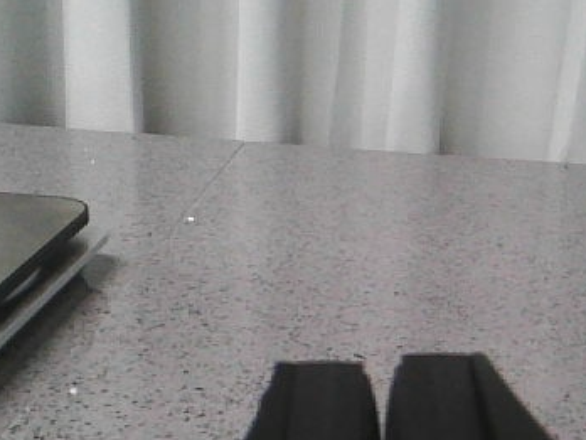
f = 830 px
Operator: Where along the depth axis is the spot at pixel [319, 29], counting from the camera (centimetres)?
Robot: 70.8 cm
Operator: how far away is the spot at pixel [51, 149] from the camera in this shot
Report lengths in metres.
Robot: 0.674 m
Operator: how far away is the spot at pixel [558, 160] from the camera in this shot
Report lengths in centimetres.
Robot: 70.3 cm
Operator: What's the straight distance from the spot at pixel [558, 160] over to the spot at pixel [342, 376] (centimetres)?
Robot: 64.8 cm
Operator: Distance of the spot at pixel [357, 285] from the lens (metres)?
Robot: 0.446 m
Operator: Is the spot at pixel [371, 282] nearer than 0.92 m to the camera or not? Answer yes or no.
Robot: yes
